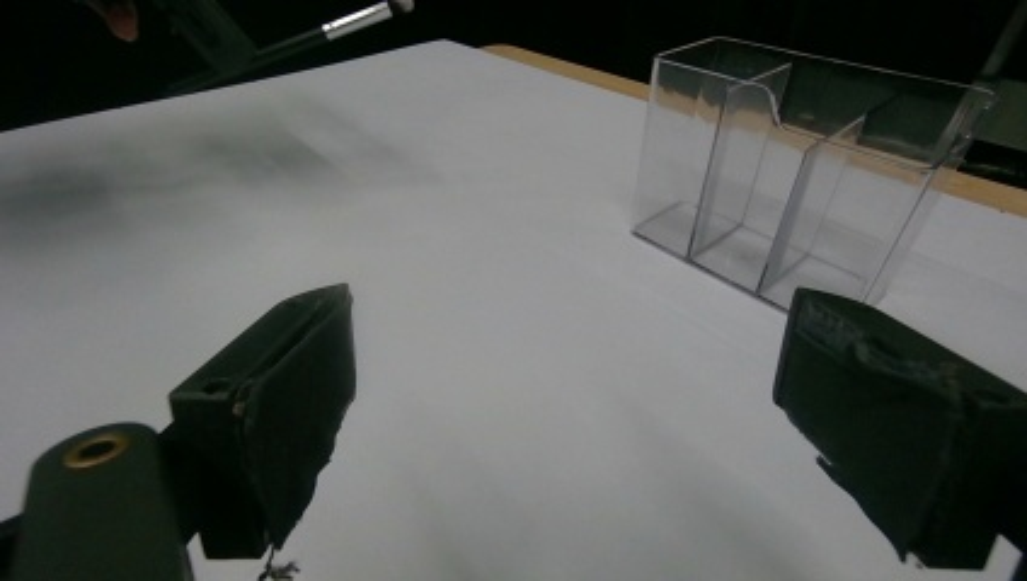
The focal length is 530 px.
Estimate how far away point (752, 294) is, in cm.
27.0
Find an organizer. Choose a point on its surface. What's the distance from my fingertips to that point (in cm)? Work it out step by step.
Where the fingertips would meet: at (554, 320), depth ≈ 11.2 cm
Organizer: at (800, 146), depth ≈ 21.9 cm
Ahead = object depth - fingertip depth = 21.9 - 11.2 = 10.7 cm
Right of the fingertips ≈ 11.1 cm
Down from the fingertips ≈ -6.7 cm
Straight-line distance = sqrt(ahead^2 + right^2 + down^2) = sqrt(10.7^2 + 11.1^2 + (-6.7)^2) = 16.8 cm
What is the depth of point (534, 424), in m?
0.21
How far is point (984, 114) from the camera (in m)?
0.21
